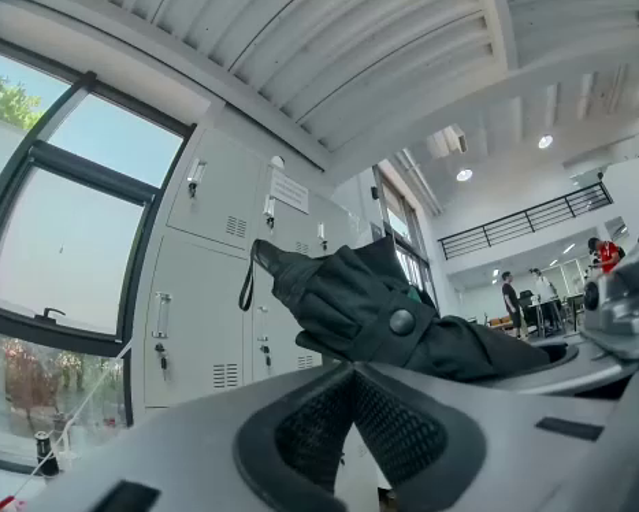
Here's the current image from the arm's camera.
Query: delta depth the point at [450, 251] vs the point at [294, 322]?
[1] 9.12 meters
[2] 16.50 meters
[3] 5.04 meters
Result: 3
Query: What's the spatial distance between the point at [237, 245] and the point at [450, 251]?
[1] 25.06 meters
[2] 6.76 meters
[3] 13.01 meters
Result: 2
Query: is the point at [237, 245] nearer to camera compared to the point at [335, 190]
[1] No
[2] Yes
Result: 2
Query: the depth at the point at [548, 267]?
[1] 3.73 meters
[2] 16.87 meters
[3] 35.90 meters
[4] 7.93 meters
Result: 1
